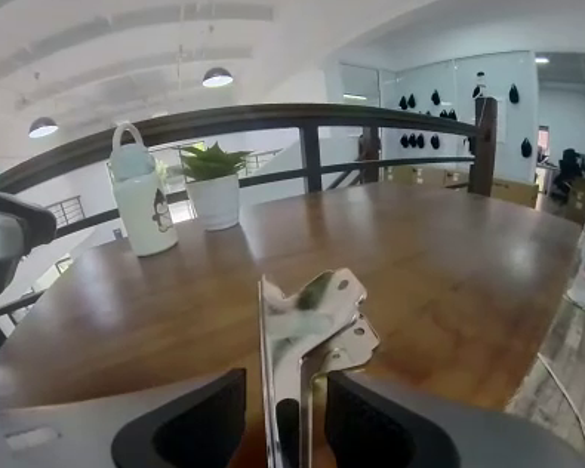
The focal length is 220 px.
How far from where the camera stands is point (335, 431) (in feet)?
0.228

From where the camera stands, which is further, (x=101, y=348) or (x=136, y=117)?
(x=136, y=117)

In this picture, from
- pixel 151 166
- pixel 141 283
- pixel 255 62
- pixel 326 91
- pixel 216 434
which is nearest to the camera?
pixel 216 434

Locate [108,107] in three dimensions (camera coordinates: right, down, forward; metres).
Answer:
(-4.168, -3.058, 3.980)

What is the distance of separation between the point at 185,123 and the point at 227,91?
547.7cm

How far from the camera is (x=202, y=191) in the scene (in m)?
0.384

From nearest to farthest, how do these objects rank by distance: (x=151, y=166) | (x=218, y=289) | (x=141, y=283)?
1. (x=218, y=289)
2. (x=141, y=283)
3. (x=151, y=166)

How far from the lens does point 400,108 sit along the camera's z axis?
383.6 centimetres

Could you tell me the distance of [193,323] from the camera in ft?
0.569

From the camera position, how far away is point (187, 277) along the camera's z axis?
253mm

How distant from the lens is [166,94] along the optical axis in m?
4.416

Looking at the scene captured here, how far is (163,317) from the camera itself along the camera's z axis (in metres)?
0.183

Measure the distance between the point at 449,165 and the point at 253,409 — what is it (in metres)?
4.050

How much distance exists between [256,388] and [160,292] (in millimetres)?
175

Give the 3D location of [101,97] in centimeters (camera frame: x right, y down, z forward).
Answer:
(-417.9, -319.7, 369.5)

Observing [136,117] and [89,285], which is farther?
[136,117]

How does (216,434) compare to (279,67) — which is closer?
(216,434)

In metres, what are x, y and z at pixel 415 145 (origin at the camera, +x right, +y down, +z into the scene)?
(2.248, -1.657, 3.772)

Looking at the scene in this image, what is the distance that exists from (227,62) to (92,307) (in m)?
5.882

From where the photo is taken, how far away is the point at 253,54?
4.261m

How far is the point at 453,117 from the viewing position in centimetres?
299.6

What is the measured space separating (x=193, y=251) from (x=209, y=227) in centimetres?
9.5

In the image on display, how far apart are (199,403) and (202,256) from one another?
27.1cm
